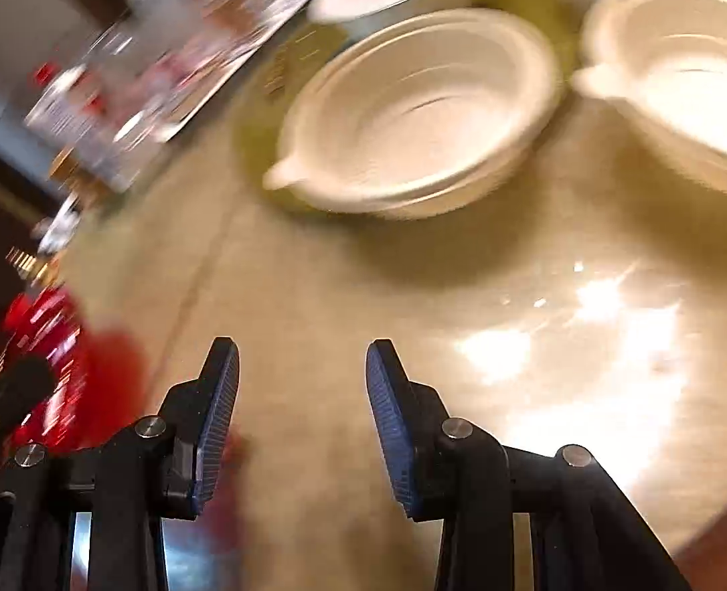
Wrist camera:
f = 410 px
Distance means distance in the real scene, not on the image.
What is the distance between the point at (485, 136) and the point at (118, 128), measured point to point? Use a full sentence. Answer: Between the point at (485, 136) and the point at (118, 128), the distance is 0.445 meters.
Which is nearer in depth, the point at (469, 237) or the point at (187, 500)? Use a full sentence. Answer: Between the point at (187, 500) and the point at (469, 237), the nearer to the camera turns out to be the point at (187, 500).
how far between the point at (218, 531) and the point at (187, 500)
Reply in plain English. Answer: Straight-line distance, the point at (218, 531) to the point at (187, 500): 0.184 meters.
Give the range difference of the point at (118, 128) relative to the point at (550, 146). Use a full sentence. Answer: In this image, the point at (118, 128) is behind the point at (550, 146) by roughly 0.195 meters.
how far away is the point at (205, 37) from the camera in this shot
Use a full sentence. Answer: The distance from the camera to the point at (205, 37) is 0.450 meters.
